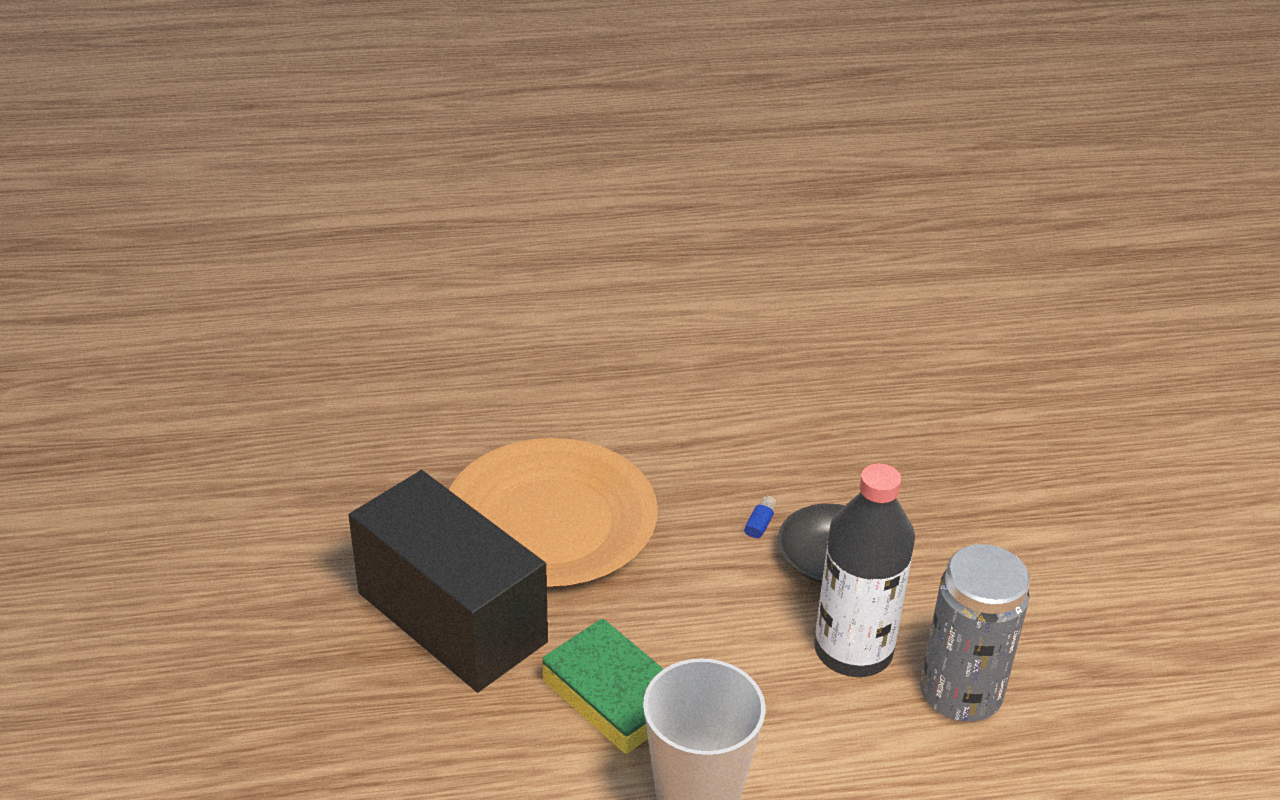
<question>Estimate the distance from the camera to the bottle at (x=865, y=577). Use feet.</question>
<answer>4.1 feet.</answer>
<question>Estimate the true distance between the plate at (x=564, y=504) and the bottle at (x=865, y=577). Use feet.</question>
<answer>1.1 feet.</answer>
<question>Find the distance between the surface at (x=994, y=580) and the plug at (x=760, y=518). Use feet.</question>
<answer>0.9 feet.</answer>
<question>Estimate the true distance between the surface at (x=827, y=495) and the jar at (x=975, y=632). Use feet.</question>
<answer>1.0 feet.</answer>
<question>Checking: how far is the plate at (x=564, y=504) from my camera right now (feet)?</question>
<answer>4.8 feet.</answer>
